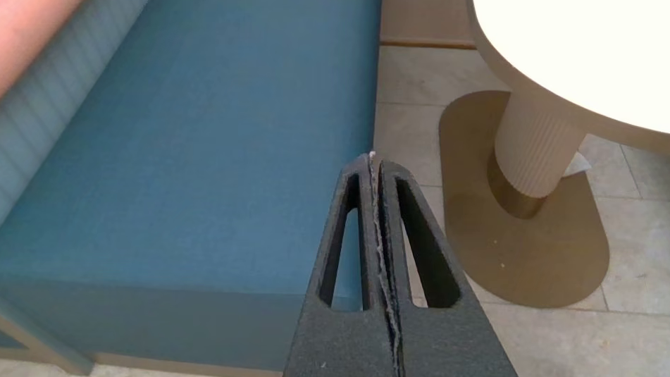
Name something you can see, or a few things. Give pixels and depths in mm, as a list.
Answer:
- table pedestal (537, 149): 977 mm

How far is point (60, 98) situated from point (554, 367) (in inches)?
41.36

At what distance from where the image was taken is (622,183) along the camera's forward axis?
123.6 centimetres

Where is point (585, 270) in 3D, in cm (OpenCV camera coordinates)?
(57.9, 18.9, 105.5)

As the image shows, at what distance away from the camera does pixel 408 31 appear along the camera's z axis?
5.178ft

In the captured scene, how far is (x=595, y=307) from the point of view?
1.03m

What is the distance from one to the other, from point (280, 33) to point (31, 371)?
2.825ft

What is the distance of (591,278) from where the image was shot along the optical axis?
104.4 centimetres

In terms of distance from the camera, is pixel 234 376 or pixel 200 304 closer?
pixel 200 304

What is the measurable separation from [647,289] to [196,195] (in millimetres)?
1027

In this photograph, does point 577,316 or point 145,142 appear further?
point 577,316

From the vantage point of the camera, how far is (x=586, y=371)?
0.94m

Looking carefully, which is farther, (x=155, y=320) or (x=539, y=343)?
(x=539, y=343)

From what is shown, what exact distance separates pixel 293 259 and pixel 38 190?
0.38 m

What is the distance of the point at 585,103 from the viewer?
34.7 cm

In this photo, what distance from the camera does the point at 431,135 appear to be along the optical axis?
1.34 metres

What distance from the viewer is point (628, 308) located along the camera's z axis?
102.6 centimetres

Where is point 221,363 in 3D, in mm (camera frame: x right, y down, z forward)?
(-204, 317, 821)
